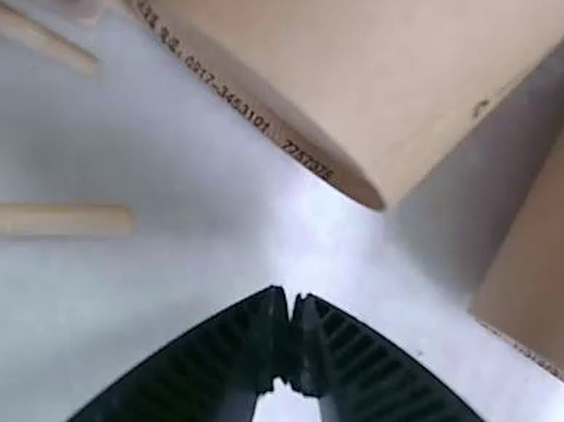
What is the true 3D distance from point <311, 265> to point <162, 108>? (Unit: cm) 5.5 centimeters.
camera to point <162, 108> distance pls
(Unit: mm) 161 millimeters.
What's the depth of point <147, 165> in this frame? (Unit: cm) 16.1 centimeters.
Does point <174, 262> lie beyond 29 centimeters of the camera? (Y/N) N.
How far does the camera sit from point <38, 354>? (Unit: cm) 15.9 centimeters.
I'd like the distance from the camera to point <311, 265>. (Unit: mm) 174 millimeters.
